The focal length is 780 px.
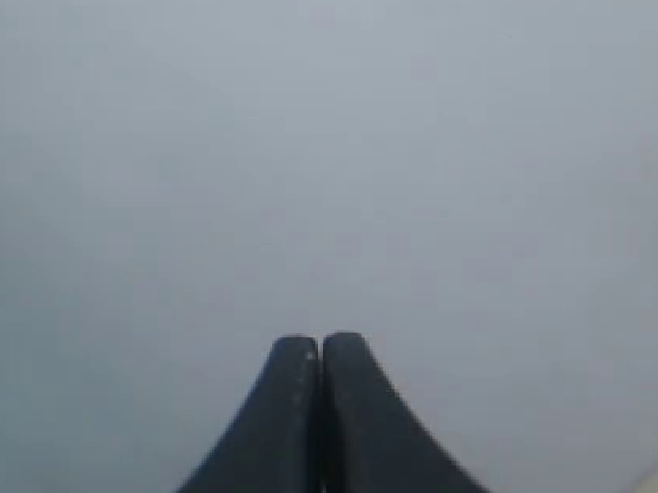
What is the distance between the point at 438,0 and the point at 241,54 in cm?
14.0

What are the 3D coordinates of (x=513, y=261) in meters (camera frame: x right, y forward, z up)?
(0.137, 0.591, -0.011)

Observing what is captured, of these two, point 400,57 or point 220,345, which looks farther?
point 220,345

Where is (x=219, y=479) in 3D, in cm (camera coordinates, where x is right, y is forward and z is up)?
(-1.1, 8.1, -2.3)

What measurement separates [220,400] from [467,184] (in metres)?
0.251

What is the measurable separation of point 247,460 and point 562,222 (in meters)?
0.530

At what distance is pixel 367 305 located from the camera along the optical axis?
1.963ft

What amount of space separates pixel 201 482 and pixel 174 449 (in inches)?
22.61

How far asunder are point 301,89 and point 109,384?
27.3cm

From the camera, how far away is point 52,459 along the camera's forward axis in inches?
24.88

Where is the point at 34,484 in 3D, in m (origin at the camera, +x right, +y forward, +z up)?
(-0.235, 0.640, -0.188)

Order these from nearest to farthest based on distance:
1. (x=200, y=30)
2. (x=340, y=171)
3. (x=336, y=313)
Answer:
(x=200, y=30) < (x=340, y=171) < (x=336, y=313)

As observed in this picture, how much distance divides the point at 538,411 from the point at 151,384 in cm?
30.3

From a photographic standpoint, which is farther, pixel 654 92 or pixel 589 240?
pixel 589 240

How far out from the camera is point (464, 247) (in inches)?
23.03

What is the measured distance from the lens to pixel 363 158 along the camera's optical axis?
0.557 metres

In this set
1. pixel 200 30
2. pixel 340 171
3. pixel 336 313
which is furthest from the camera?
pixel 336 313

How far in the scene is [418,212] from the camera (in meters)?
0.573

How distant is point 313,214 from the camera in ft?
1.867

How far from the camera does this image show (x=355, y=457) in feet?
0.279

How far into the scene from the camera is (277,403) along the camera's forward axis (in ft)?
0.316

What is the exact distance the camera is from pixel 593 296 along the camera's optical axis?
0.602m

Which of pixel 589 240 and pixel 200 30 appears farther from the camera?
pixel 589 240
